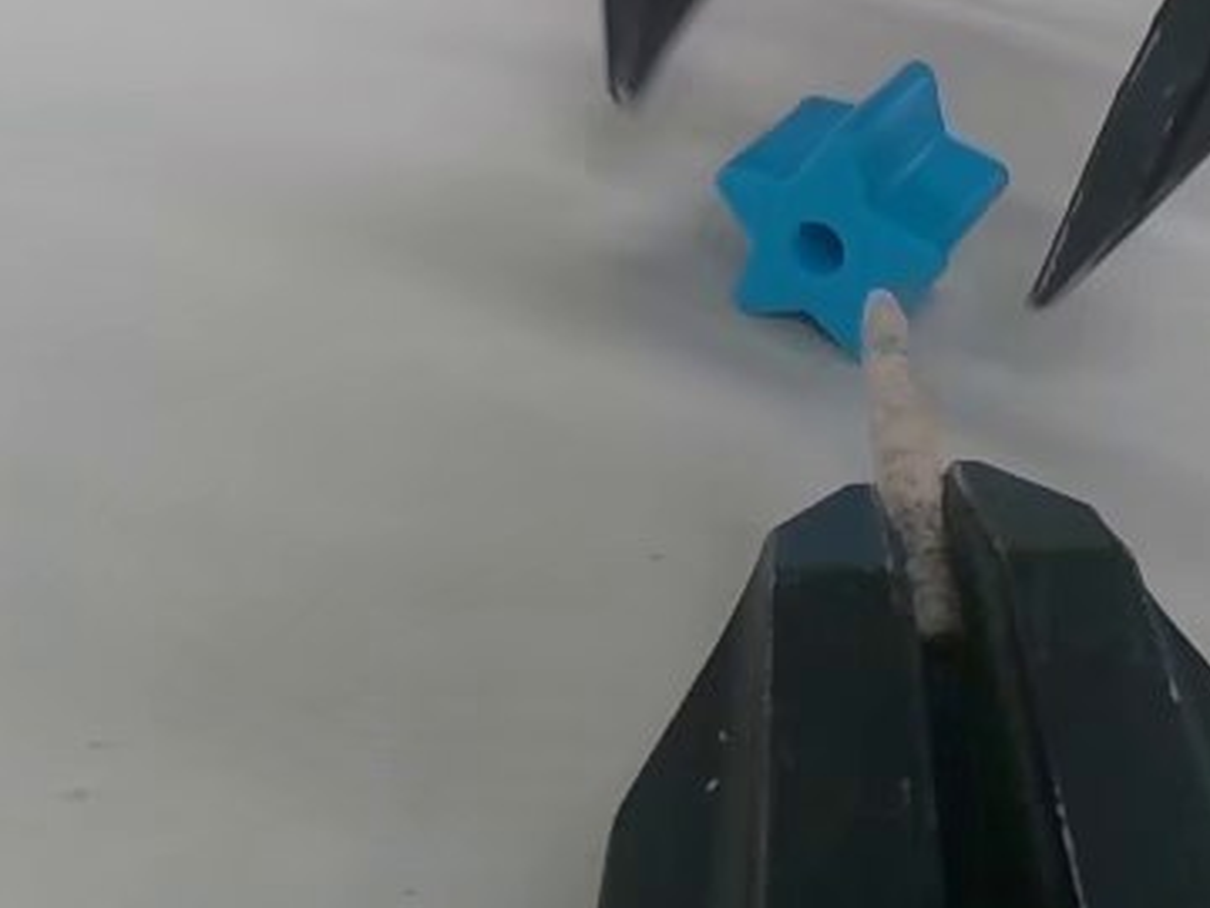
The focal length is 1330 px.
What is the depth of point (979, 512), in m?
0.082
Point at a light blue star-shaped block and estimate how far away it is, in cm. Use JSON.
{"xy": [855, 196], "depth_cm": 16.7}
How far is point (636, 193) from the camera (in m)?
0.199
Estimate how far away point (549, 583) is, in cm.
13.3
